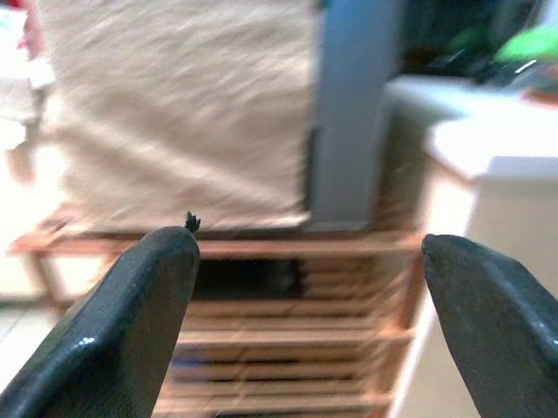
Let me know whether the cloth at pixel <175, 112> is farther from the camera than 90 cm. No.
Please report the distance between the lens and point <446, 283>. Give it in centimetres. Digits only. 8.7
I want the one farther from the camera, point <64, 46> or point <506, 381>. point <64, 46>
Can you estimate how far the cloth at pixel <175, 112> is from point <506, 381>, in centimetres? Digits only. 36.3
